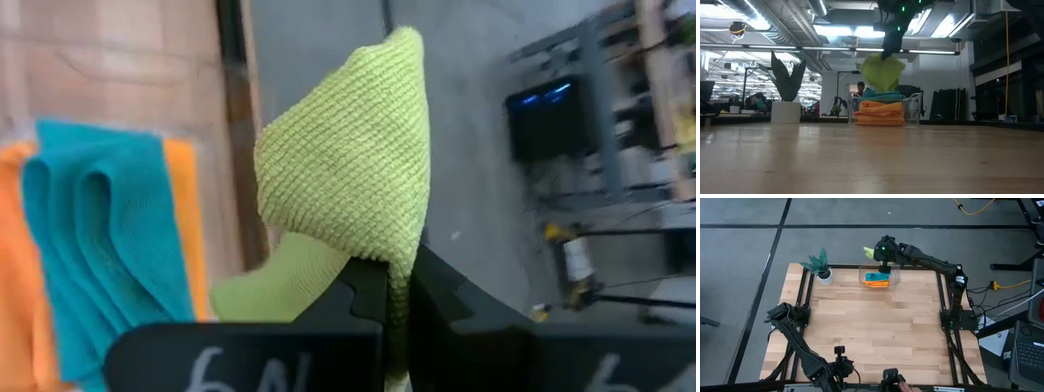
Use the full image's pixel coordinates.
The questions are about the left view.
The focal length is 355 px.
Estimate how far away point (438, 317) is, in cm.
6.2
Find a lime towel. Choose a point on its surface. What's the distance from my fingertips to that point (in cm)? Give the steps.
Where the fingertips would meet: at (381, 257), depth: about 10.9 cm
Lime towel: at (348, 173), depth: about 8.8 cm
Ahead = object depth - fingertip depth = 8.8 - 10.9 = -2.1 cm
Right of the fingertips: about -1.0 cm
Down from the fingertips: about -2.4 cm
Straight-line distance = sqrt(ahead^2 + right^2 + down^2) = sqrt((-2.1)^2 + (-1.0)^2 + (-2.4)^2) = 3.3 cm
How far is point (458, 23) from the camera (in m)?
2.095
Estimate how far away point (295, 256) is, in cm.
10.0
